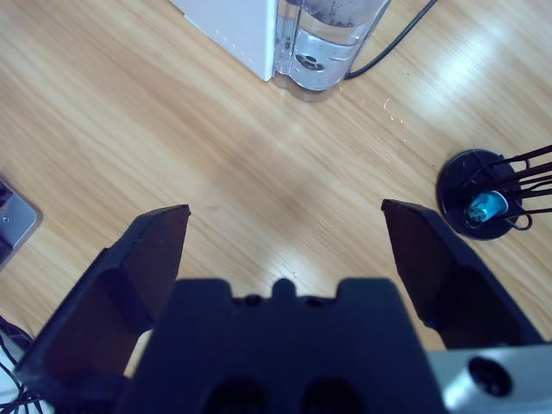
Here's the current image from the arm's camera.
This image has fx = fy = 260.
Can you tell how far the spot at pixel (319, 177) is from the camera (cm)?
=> About 29.8 cm.
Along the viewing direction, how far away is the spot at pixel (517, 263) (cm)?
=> About 31.2 cm.
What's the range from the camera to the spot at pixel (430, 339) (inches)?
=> About 11.4 in.
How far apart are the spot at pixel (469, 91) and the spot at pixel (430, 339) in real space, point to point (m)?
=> About 0.309 m.
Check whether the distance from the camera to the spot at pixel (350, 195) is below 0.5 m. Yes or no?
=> Yes.
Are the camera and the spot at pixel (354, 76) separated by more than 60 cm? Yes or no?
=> No.
